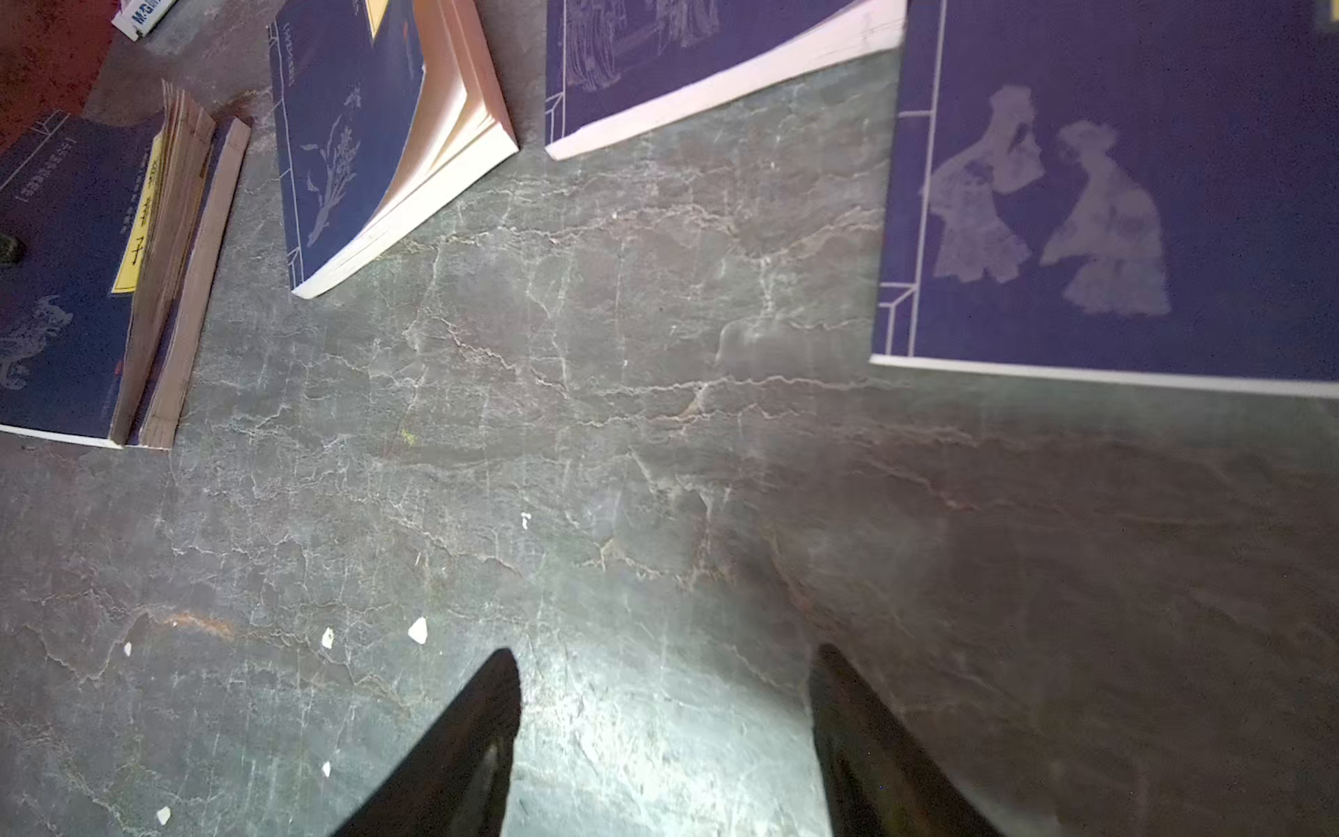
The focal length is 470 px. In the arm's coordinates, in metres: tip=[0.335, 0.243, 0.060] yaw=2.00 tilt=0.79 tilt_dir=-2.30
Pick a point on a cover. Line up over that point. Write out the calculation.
Cover: at (346, 79)
Where the gripper would land: (725, 637)
Gap right in the image ≈ -0.179 m
Gap up in the image ≈ 0.231 m
Image right, in the arm's axes = (cos(yaw), sin(yaw)) = (cos(2.00), sin(2.00)) = (-0.416, 0.909)
Image up, in the arm's axes = (-sin(yaw), cos(yaw)) = (-0.909, -0.416)
Move = gap right × image right + gap up × image up = -0.179 × (-0.416, 0.909) + 0.231 × (-0.909, -0.416) = (-0.136, -0.259) m
Target = tip + move = (0.335, 0.243) + (-0.136, -0.259) = (0.199, -0.016) m
Distance to move = √((-0.136)² + (-0.259)²) = 0.293 m
Lined up before the move (within 0.02 m)? 0.293 ≥ 0.02, so no
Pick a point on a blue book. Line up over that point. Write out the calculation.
Blue book: at (1113, 207)
Where the gripper would land: (725, 637)
Gap right in the image ≈ 0.103 m
Gap up in the image ≈ 0.101 m
Image right, in the arm's axes = (cos(yaw), sin(yaw)) = (cos(2.00), sin(2.00)) = (-0.416, 0.909)
Image up, in the arm's axes = (-sin(yaw), cos(yaw)) = (-0.909, -0.416)
Move = gap right × image right + gap up × image up = 0.103 × (-0.416, 0.909) + 0.101 × (-0.909, -0.416) = (-0.135, 0.052) m
Target = tip + move = (0.335, 0.243) + (-0.135, 0.052) = (0.200, 0.295) m
Distance to move = √((-0.135)² + 0.052²) = 0.145 m
Lined up before the move (within 0.02 m)? 0.145 ≥ 0.02, so no
